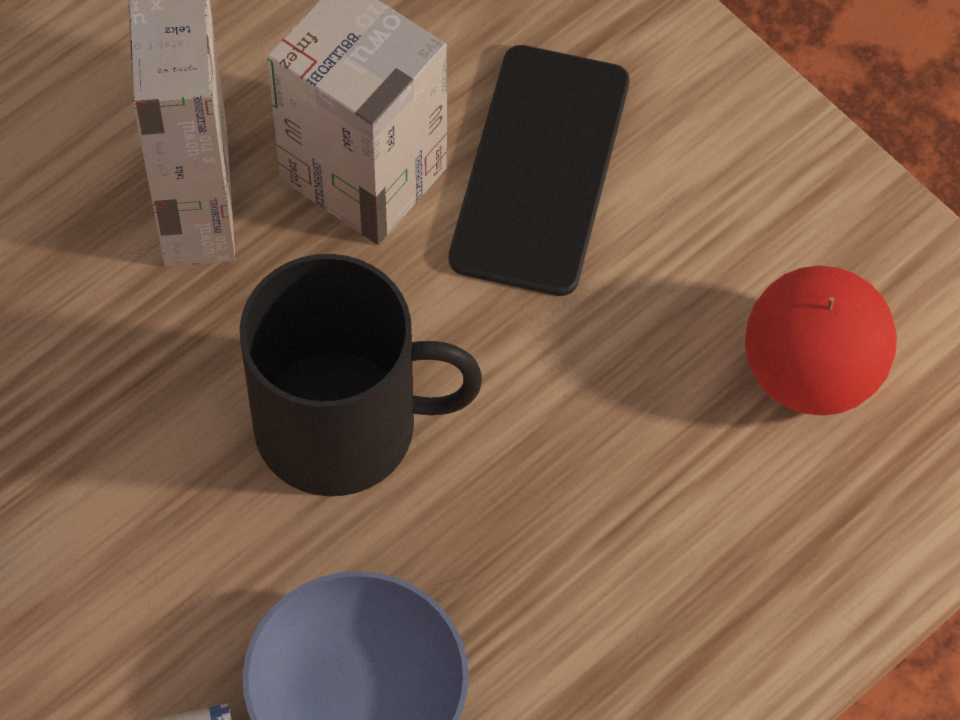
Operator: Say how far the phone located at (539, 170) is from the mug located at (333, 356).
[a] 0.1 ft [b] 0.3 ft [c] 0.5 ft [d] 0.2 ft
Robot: [c]
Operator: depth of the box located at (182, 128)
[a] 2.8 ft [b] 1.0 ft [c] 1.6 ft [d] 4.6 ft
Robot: [d]
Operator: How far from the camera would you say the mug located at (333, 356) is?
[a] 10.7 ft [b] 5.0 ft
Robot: [b]
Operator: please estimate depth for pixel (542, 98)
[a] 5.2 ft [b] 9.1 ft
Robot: [a]
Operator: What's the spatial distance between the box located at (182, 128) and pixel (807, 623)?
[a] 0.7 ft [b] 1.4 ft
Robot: [b]
